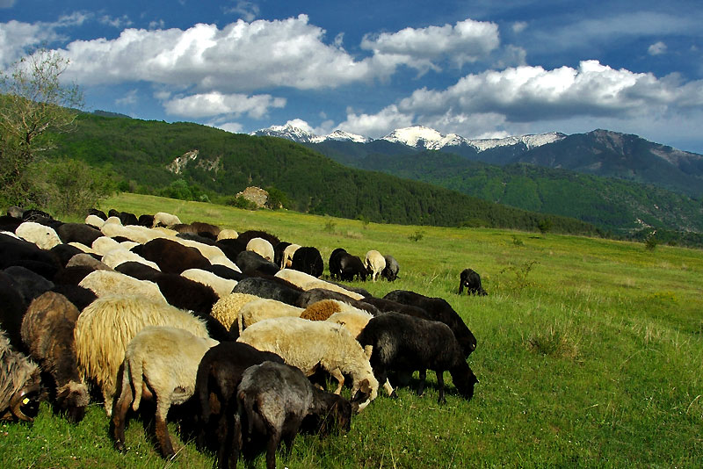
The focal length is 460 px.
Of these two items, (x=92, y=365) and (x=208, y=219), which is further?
(x=208, y=219)

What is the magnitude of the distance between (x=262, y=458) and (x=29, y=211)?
22663 mm

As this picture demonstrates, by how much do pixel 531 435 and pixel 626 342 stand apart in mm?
7213

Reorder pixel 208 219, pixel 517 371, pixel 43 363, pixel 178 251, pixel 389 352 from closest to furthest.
pixel 43 363 < pixel 389 352 < pixel 517 371 < pixel 178 251 < pixel 208 219

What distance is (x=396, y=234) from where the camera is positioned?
50812 millimetres

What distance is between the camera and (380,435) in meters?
6.02

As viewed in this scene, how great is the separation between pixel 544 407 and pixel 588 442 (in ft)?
3.41

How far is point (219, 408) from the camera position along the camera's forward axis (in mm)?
5168

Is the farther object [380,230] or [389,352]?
[380,230]

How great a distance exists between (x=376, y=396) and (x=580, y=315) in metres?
10.3

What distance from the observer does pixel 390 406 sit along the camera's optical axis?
6.91m

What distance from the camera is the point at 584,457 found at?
6.08m

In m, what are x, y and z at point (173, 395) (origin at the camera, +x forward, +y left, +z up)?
(5.22, 2.01, -1.82)

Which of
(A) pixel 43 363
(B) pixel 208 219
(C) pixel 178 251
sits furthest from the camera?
(B) pixel 208 219

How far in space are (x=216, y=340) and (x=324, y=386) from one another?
6.08ft

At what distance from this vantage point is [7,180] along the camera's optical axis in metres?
24.8

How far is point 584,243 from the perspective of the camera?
62.6 meters

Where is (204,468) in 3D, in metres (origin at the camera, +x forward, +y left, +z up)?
(4.86, 1.55, -2.46)

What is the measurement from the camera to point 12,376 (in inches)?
201

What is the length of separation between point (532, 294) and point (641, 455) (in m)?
13.4

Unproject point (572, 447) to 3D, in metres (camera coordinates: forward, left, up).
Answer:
(6.30, -3.01, -2.90)

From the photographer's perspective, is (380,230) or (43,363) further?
(380,230)

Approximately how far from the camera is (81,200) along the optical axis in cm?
3011
